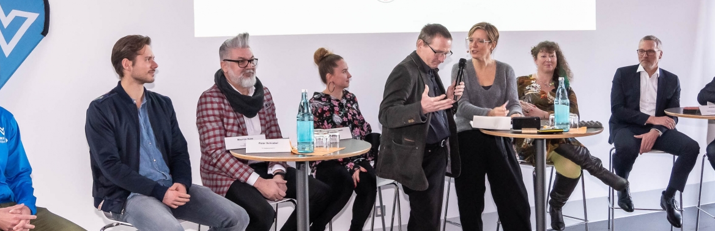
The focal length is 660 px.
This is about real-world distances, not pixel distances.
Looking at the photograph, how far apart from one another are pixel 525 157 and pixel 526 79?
517 mm

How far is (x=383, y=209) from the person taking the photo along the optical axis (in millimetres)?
4112

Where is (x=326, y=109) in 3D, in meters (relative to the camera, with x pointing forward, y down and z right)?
(3.89, -0.03, -0.18)

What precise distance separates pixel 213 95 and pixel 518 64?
104 inches

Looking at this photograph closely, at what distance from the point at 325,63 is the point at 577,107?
1666 millimetres

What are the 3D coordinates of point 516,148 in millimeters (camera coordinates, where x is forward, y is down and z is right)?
(4184, 208, 1004)

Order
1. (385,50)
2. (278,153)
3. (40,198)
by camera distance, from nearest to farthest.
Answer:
1. (278,153)
2. (40,198)
3. (385,50)

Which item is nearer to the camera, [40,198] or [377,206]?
[40,198]

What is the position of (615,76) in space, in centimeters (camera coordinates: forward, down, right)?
(467, -28, 182)

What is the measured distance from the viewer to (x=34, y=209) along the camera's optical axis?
2.65 m

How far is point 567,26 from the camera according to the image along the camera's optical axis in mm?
5184

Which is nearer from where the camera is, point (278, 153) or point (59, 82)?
point (278, 153)

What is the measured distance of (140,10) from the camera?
3.92 metres

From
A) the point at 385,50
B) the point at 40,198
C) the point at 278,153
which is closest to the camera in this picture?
the point at 278,153

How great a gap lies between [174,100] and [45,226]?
1555mm

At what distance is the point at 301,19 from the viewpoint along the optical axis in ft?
14.0

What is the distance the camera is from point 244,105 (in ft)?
10.8

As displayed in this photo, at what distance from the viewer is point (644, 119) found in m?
4.46

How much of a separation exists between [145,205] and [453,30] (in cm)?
269

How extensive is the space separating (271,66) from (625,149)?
2.42 metres

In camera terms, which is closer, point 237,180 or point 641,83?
point 237,180

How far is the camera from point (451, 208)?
4.91 m

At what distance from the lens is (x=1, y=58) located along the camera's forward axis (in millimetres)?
3628
